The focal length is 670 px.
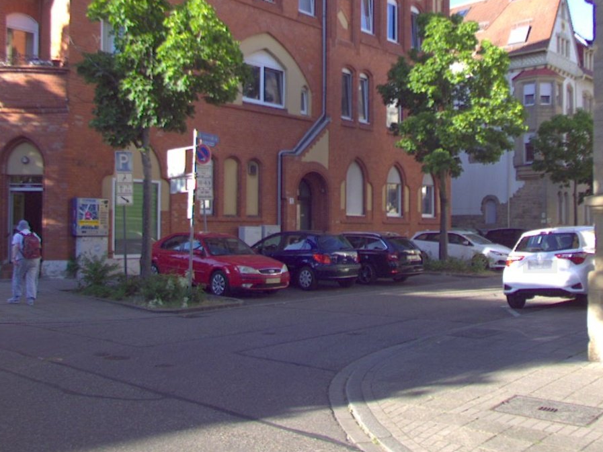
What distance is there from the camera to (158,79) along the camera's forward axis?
1519cm

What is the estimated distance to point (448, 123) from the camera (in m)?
22.2

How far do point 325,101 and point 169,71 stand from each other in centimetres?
1333

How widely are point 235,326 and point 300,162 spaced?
1364cm

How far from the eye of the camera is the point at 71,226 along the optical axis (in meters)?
18.7

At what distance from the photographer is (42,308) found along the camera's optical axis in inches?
539

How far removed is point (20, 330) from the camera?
11.1 metres

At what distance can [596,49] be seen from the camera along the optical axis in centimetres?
693

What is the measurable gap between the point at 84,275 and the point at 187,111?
20.7ft

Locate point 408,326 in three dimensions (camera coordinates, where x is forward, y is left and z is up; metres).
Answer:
(11.17, -1.79, -1.62)

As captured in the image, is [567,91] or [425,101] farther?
[567,91]

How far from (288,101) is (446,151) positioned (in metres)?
6.12

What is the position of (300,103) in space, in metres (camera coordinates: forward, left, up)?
(25.37, 0.01, 4.54)

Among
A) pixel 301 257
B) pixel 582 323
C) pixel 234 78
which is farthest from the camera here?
pixel 301 257

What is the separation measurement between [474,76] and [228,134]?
8478mm

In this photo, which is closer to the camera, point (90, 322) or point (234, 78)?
point (90, 322)

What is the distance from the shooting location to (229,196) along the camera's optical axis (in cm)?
2294

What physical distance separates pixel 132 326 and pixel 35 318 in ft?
6.48

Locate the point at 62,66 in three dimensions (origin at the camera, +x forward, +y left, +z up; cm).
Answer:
(1872, 659, 428)

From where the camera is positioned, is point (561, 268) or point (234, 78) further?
point (234, 78)

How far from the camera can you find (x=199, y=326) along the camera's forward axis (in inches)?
464

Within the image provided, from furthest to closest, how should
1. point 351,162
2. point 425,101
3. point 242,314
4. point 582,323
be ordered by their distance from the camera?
point 351,162 → point 425,101 → point 242,314 → point 582,323

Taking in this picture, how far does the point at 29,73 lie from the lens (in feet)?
60.3
